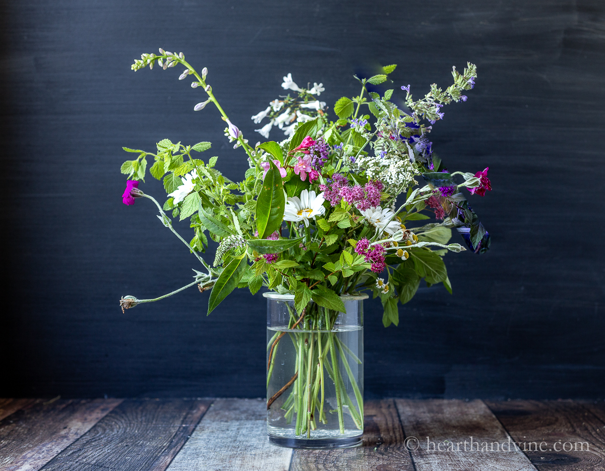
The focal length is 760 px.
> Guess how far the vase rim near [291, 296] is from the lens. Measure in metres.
~0.978 metres.
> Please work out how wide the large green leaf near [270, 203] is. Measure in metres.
~0.033 metres.
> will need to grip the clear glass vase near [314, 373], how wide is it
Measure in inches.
~5.0 inches.
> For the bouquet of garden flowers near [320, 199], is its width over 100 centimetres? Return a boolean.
False
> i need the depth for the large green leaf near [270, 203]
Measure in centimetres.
~88.6 centimetres.
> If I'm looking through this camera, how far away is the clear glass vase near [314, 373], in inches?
~39.0 inches.
